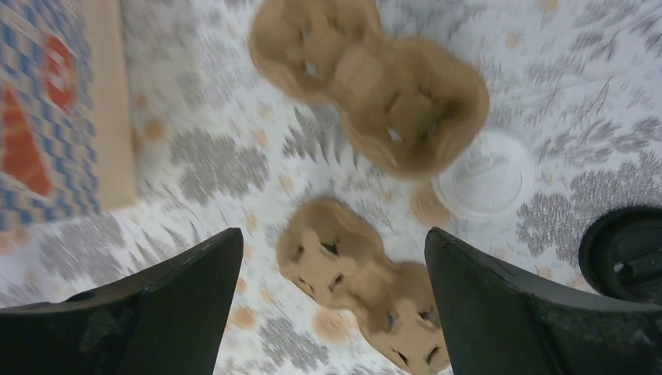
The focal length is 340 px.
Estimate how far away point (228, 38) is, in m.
0.371
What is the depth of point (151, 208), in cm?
41.8
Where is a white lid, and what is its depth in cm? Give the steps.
Pixel: (483, 185)
Edges: (454, 214), (524, 145)
Size in the image = sqrt((524 - 454)**2 + (214 - 145)**2) = 98 px
Physical size ~ 8.7 cm
Distance from the camera = focal length * physical size / size in the image = 340 * 8.7 / 98 = 30.2 cm
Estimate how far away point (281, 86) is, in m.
0.294
